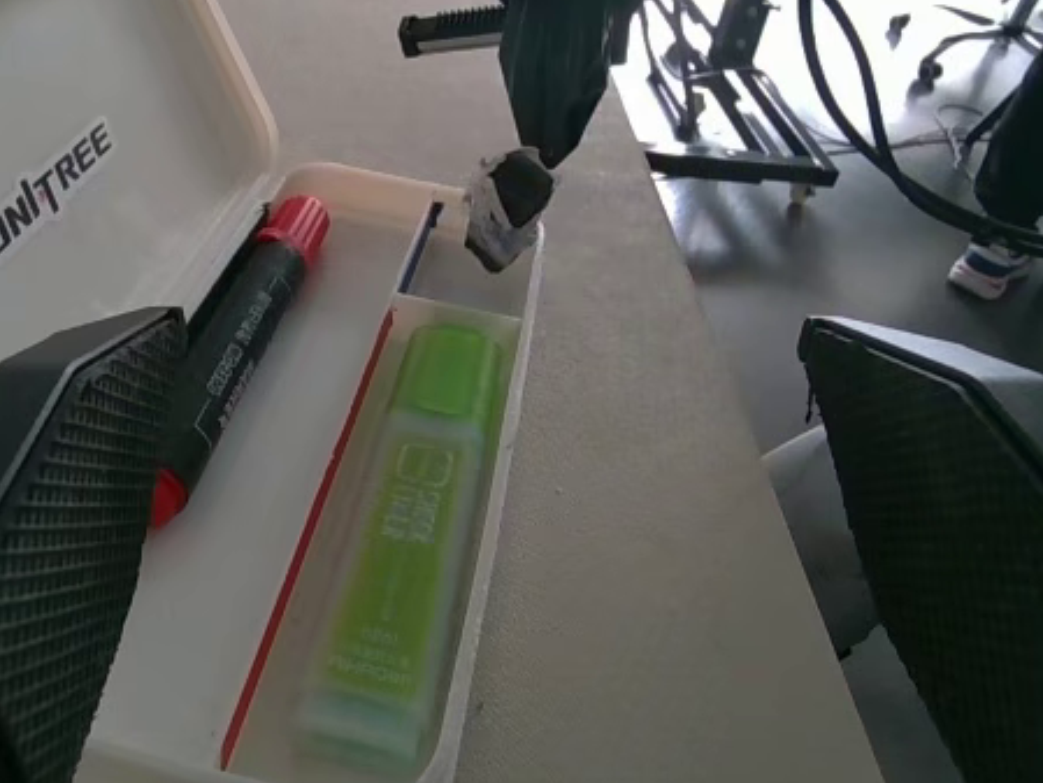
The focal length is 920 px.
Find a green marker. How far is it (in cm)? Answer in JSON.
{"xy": [370, 707], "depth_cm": 17.0}
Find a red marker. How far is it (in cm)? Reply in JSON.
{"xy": [219, 363], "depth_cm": 22.1}
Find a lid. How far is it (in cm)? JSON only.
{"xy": [33, 156], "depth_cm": 21.0}
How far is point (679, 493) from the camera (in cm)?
23.1
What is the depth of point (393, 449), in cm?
21.0
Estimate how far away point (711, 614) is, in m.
0.206
